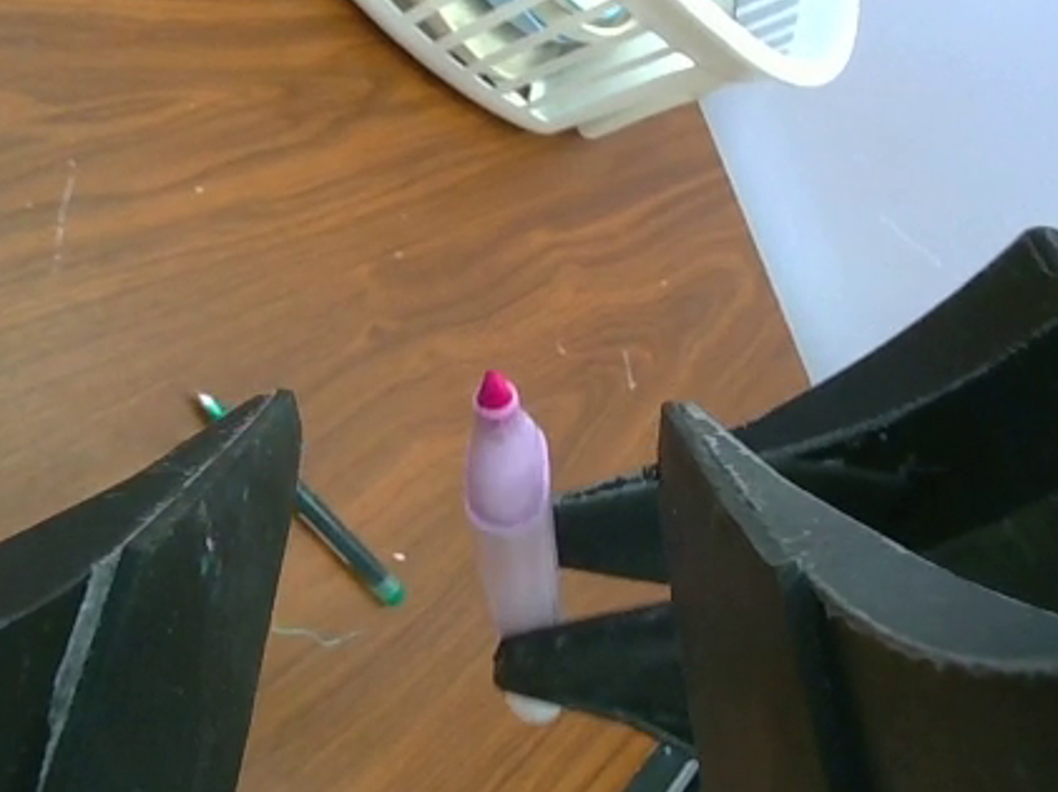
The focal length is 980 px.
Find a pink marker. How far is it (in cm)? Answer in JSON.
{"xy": [508, 463], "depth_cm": 16.1}
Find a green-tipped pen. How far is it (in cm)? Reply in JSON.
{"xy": [315, 511], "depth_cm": 38.7}
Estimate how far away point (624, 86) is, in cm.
51.6
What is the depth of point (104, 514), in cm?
9.5
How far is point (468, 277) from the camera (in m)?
0.503
